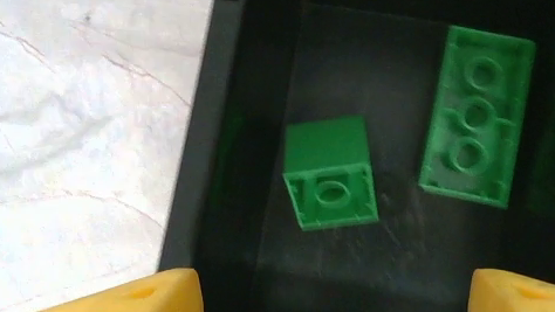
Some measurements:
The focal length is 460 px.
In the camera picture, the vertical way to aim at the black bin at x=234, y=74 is up.
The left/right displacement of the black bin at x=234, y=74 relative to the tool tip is 0.029 m to the left.
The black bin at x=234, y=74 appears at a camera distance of 0.131 m.
